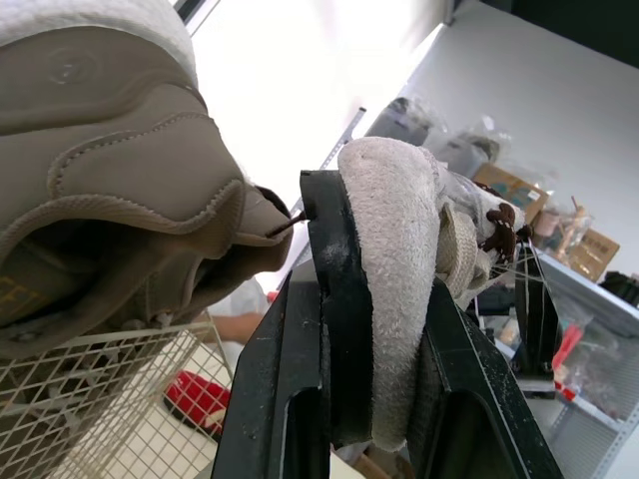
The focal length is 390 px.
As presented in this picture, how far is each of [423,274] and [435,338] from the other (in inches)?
0.44

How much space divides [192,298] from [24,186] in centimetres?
14.9

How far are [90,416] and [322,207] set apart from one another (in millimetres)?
244

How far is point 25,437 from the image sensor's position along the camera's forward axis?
19.7 cm

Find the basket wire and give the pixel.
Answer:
[89,400]

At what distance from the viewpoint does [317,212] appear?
0.251ft

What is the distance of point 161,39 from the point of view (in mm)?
144

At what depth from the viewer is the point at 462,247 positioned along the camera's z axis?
0.327ft

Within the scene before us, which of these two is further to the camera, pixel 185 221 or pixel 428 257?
pixel 185 221

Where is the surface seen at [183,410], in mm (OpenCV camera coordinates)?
(-186, 230, 528)

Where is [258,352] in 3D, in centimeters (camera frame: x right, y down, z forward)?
(-1.0, 1.8, 6.4)

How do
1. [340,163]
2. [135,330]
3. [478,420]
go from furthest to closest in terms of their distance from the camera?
[135,330] > [340,163] > [478,420]

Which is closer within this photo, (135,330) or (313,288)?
(313,288)

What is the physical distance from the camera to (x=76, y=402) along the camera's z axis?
223mm

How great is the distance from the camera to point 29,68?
111 millimetres

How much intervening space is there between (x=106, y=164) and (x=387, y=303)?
0.286 ft

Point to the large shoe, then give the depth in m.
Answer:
(109,200), 0.095 m

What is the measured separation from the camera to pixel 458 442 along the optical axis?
6.1cm

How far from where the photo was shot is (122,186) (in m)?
0.108
